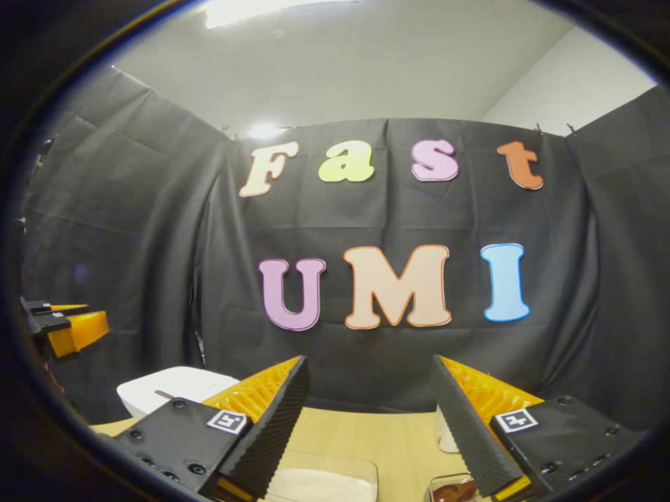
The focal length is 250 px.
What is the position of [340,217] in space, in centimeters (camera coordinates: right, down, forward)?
(1.9, -14.1, 90.7)

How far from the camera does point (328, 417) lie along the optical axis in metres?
0.59

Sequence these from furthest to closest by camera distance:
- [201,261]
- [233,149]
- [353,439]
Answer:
1. [233,149]
2. [201,261]
3. [353,439]

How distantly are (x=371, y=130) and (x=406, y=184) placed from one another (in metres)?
0.41

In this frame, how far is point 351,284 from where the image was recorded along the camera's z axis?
0.83m

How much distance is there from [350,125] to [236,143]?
1.880ft

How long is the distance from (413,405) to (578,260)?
898 mm

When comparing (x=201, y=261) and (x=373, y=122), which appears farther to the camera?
(x=373, y=122)

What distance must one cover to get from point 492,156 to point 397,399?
4.017 feet

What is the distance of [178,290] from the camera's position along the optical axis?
2.879 ft

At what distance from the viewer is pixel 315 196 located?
3.157 feet

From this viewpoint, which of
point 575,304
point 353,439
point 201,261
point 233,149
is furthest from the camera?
point 233,149

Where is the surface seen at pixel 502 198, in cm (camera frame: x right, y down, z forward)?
(65.5, -25.3, 77.6)

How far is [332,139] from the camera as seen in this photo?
1048 millimetres

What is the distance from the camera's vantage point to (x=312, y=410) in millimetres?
638

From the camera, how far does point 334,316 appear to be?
0.82m

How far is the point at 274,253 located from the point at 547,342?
1095mm

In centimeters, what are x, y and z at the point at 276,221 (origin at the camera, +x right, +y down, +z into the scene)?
(-23.9, -13.4, 95.0)

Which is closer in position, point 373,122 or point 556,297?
point 556,297

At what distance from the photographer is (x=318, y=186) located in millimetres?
977

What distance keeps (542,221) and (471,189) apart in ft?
1.10

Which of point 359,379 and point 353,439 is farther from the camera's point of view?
point 359,379

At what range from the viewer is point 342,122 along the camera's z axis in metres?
1.08
